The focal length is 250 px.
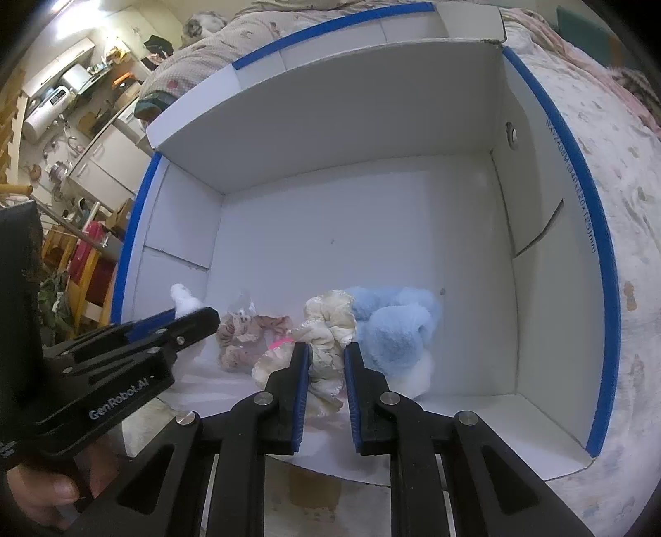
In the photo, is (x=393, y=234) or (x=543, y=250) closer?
(x=543, y=250)

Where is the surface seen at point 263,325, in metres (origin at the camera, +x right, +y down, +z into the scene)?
(-0.057, 0.034, 0.219)

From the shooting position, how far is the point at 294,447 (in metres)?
0.064

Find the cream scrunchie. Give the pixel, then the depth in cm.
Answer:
[331, 331], 12.5 cm

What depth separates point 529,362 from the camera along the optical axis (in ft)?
0.416

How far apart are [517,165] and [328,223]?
17.5 cm

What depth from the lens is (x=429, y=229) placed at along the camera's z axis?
0.638ft

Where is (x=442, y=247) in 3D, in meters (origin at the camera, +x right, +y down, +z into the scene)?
(0.091, -0.031, 0.188)

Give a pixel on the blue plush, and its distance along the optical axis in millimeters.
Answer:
[393, 326], 135 millimeters

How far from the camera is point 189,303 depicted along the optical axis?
0.519 ft

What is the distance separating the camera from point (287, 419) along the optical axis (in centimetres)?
7.1

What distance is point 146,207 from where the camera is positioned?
0.202 metres

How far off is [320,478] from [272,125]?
1.008 feet

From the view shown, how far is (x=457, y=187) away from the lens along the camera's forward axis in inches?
7.48

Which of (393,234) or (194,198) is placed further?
(194,198)

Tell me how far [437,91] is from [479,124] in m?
0.050

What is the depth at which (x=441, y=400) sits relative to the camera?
158mm

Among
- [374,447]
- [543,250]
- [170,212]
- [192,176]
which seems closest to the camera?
[374,447]

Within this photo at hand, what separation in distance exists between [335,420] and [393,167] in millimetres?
216

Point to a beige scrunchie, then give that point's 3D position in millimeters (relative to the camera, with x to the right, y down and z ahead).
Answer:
(244, 335), at (-75, 43, 215)
